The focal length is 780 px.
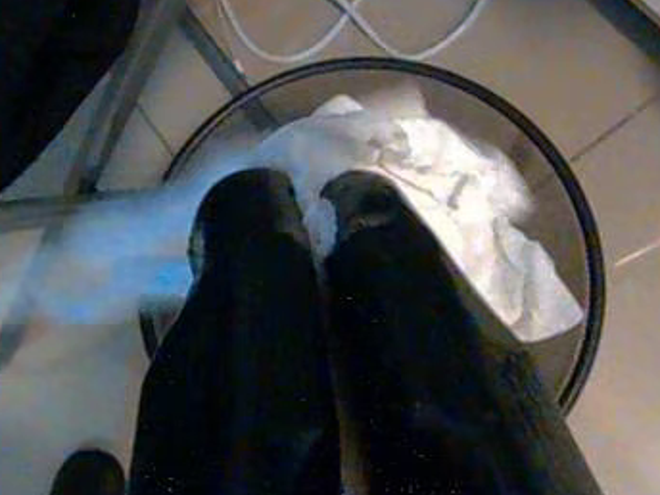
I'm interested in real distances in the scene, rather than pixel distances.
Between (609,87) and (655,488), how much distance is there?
350mm

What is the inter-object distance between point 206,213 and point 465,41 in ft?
2.360

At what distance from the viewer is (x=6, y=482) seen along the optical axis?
0.677 metres

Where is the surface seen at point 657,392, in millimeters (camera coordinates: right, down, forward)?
(267, 117, 679)

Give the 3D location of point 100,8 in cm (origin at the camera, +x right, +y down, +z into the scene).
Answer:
(-7.6, -7.9, 24.3)

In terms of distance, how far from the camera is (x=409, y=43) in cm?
76.4

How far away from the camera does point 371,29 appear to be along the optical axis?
30.15 inches

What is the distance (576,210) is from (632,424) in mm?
290

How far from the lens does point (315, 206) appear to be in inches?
3.55

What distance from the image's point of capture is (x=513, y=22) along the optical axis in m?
0.762

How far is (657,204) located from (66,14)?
60.8 cm

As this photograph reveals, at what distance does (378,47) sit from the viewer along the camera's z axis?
76.2 cm

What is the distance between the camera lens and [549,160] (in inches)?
18.38

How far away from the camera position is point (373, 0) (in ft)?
2.547

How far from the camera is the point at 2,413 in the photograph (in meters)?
0.690

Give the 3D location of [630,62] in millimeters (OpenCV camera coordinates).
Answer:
(283, -177, 745)
